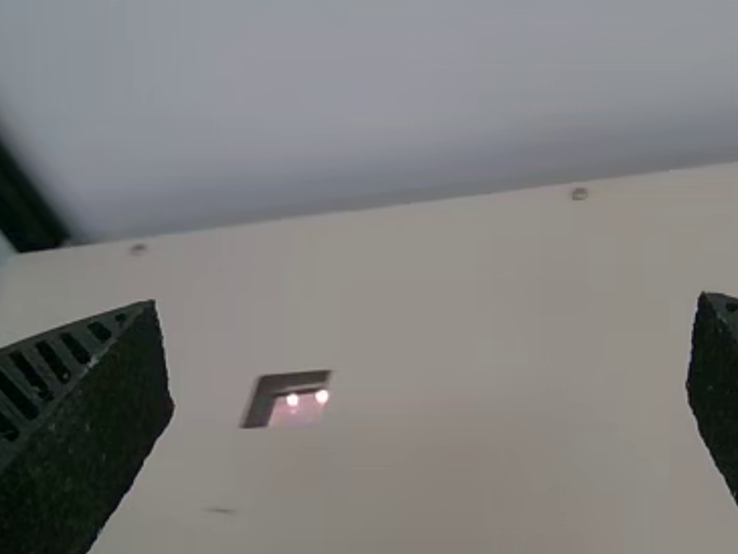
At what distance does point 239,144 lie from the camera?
798 mm

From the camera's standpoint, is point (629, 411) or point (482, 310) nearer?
point (629, 411)

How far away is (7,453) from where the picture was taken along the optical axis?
0.288 ft

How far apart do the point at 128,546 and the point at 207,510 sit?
0.190ft

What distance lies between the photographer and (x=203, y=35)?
724 millimetres

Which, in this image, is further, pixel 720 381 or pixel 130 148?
pixel 130 148

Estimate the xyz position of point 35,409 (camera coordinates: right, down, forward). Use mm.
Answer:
(-38, 15, 95)

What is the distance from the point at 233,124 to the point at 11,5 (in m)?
0.204

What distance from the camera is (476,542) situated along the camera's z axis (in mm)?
471

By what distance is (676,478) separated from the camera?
0.457m

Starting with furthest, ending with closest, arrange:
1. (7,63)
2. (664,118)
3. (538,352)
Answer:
(7,63)
(664,118)
(538,352)

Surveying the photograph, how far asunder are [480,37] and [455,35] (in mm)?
20

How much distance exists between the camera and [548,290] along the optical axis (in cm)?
60.9

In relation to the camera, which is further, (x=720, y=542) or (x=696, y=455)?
(x=696, y=455)

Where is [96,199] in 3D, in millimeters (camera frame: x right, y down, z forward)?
(-282, -80, 883)

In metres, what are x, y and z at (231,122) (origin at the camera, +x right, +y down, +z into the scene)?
(-0.126, -0.144, 0.781)

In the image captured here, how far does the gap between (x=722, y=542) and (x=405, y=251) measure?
0.369m

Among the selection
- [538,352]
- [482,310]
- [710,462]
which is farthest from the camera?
[482,310]

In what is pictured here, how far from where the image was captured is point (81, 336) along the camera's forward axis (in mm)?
108

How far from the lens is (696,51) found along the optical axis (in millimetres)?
641

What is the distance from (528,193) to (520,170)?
0.050 m

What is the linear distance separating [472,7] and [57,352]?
0.612 m

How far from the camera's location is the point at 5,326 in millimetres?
807
